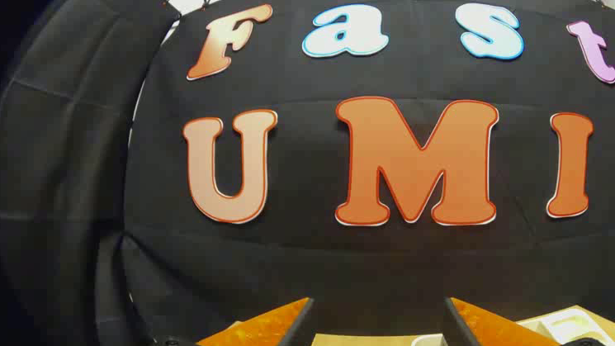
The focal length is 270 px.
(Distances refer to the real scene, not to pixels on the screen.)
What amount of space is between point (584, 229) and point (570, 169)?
0.21m

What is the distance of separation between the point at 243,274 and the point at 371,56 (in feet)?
2.46

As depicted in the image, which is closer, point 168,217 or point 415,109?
point 415,109

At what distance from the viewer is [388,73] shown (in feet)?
1.93

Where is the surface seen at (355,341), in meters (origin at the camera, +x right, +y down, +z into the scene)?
(0.099, 0.532, 0.591)

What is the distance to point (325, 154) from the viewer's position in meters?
0.62

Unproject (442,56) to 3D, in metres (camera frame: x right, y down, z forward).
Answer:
(0.323, -0.349, 0.554)

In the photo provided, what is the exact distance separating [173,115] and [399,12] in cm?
77.0

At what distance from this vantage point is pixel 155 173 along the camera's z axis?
787 millimetres

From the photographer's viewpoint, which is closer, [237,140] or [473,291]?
[473,291]

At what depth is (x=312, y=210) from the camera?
0.62 m

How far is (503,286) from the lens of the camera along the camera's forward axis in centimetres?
48.1

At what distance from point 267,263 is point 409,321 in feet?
1.40

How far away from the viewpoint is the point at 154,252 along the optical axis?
0.79 m

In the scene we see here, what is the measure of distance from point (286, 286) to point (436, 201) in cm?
46.4

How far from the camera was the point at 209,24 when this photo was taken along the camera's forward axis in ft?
2.58

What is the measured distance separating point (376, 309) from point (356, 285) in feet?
0.33

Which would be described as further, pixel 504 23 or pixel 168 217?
pixel 168 217

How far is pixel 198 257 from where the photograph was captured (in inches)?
28.94

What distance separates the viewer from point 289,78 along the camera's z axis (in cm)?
65.7

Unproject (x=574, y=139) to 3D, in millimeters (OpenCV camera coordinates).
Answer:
(690, -114, 423)
